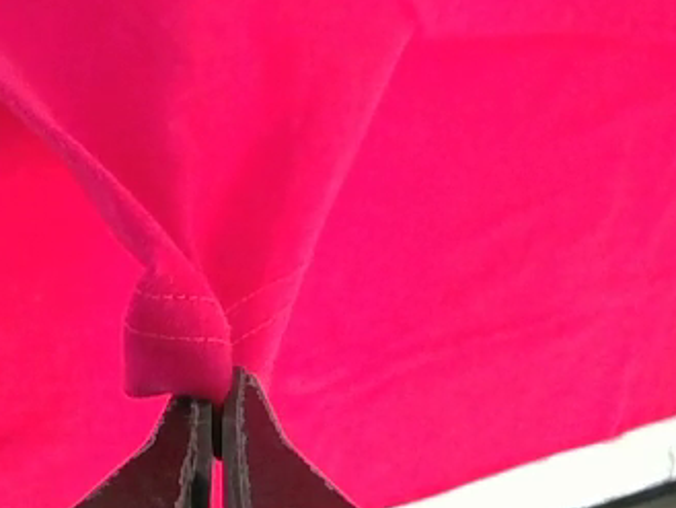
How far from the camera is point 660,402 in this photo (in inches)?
22.59

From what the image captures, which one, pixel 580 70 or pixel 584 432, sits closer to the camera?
pixel 580 70

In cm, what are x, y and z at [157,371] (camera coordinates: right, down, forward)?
(-3.1, 2.0, 13.6)

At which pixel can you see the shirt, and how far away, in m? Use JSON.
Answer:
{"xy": [181, 340], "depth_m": 0.140}

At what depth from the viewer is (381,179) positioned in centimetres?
36.2

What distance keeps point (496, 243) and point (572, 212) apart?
5.3 cm

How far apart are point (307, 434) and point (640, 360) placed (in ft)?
0.823

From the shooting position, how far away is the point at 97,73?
0.237 meters

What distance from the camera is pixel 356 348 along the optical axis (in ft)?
1.287

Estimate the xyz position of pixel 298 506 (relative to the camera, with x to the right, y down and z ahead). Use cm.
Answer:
(-0.4, 2.7, 8.5)

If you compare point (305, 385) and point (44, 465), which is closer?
point (44, 465)

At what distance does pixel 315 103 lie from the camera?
0.281 m

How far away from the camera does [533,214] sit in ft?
1.404

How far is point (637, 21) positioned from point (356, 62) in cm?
18.4

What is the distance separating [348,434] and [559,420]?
167 mm

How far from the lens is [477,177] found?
396mm

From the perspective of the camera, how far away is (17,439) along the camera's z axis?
30.3cm
